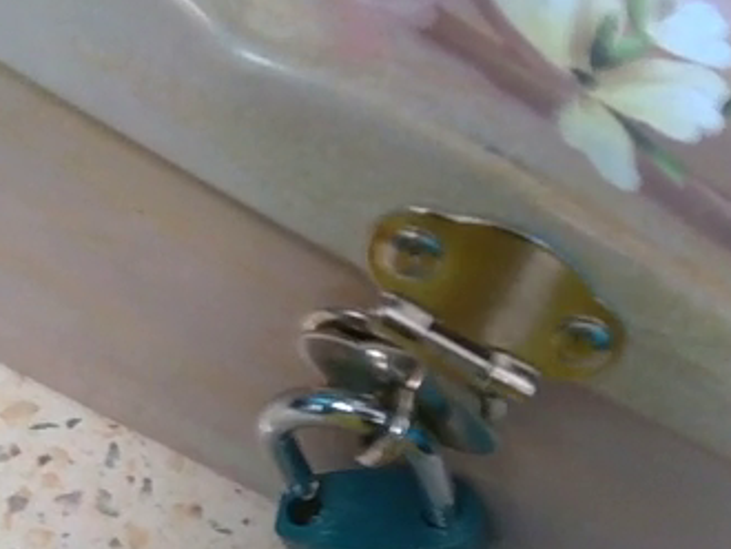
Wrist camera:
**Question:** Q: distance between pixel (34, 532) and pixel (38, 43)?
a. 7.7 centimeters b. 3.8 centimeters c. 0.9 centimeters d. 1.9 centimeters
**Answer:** a. 7.7 centimeters

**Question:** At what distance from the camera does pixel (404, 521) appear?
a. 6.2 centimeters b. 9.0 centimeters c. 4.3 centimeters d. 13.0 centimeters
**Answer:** b. 9.0 centimeters

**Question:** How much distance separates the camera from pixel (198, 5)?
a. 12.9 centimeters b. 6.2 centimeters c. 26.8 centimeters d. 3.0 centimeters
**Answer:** b. 6.2 centimeters

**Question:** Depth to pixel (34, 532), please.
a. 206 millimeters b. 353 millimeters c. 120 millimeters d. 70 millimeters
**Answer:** c. 120 millimeters

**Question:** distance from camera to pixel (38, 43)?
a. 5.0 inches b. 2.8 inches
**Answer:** b. 2.8 inches

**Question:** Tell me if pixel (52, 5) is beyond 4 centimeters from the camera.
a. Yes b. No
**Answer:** a. Yes

